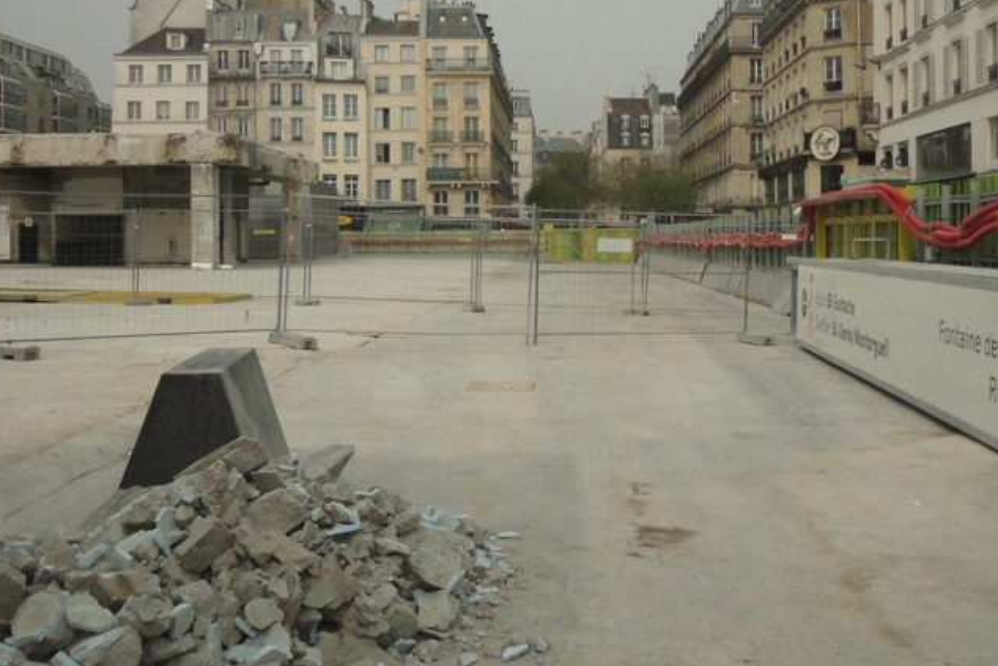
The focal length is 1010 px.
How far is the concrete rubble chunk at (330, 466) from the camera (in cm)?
588.7
